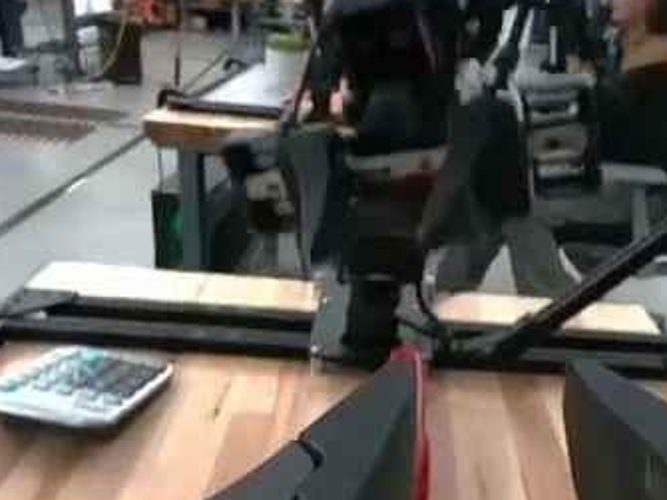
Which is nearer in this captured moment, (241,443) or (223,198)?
(241,443)

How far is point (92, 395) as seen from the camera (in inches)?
23.11

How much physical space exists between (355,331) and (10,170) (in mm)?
3764

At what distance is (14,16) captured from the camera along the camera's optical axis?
5469 mm

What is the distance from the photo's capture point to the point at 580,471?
0.090 m

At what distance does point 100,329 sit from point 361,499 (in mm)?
690

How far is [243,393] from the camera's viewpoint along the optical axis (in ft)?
2.094

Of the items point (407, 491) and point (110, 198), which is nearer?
point (407, 491)

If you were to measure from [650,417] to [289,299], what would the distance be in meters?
0.723

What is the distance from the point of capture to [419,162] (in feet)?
1.149

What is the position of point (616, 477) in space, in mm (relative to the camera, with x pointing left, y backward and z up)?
(-36, -77, -29)

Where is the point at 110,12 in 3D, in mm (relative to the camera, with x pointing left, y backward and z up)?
(1658, -5305, 1796)

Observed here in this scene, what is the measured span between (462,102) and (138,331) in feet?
1.580

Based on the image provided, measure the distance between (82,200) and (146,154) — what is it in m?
0.892

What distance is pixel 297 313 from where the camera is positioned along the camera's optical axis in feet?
2.473

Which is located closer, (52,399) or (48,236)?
(52,399)

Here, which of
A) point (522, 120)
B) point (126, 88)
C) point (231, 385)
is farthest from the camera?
point (126, 88)

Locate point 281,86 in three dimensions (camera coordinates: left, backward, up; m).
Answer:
(0.151, -2.079, 0.506)

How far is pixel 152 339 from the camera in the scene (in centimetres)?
70.1

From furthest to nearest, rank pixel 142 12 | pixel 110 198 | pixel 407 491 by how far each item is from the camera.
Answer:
pixel 142 12, pixel 110 198, pixel 407 491

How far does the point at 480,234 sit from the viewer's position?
0.328 meters

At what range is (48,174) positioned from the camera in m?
3.949

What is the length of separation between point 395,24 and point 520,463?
395 millimetres
